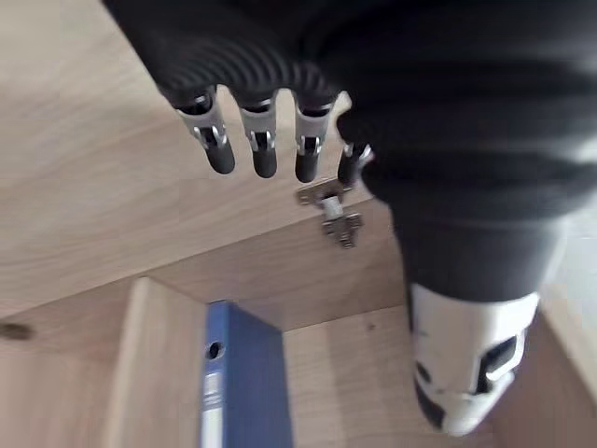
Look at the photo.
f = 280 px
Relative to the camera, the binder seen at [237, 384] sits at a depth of 403 mm.
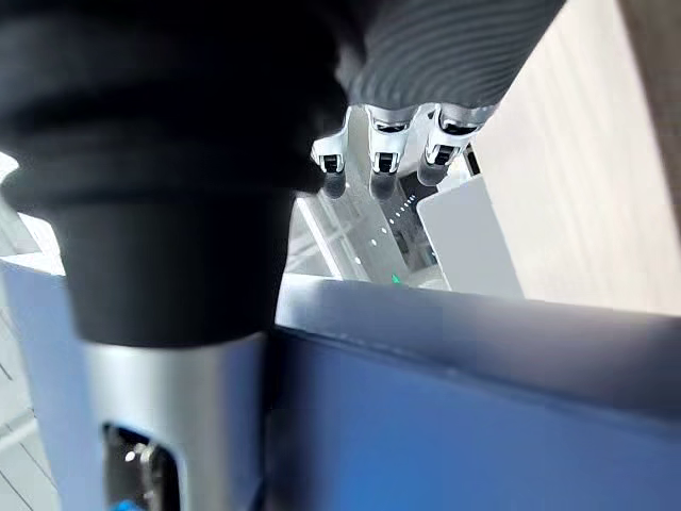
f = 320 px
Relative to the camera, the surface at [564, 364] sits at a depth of 85 mm.
